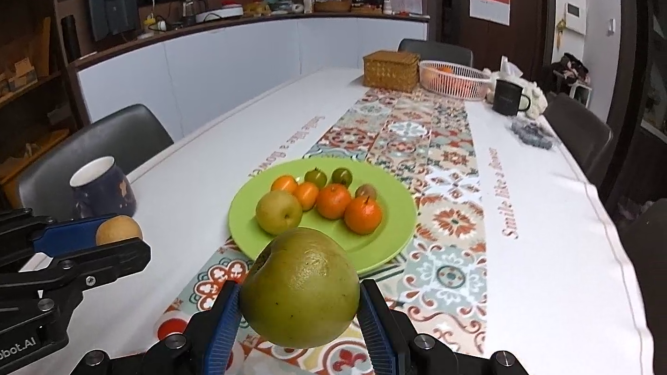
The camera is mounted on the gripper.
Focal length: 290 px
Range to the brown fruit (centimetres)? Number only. 12.9
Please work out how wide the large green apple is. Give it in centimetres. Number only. 4.4
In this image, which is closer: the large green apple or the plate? large green apple
